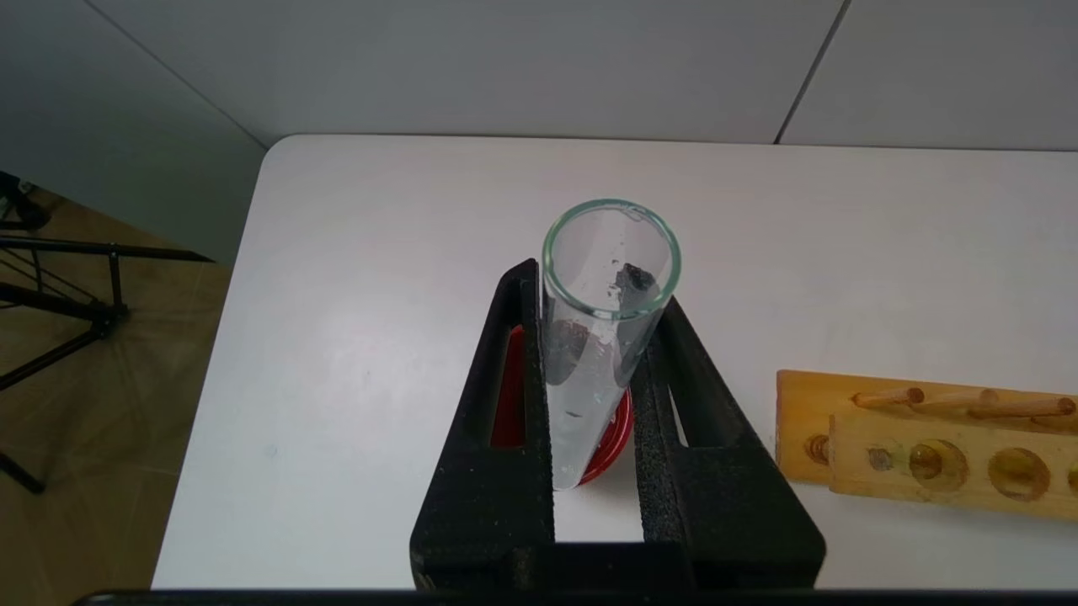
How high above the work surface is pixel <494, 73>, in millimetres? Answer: 78 millimetres
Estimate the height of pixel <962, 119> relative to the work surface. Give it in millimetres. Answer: 35 millimetres
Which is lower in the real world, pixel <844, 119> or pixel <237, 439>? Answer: pixel <237, 439>
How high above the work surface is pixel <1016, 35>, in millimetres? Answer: 107 millimetres
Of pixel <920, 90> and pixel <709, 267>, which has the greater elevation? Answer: pixel <920, 90>
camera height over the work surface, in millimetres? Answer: 357 millimetres
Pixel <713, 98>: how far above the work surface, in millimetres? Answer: 53 millimetres
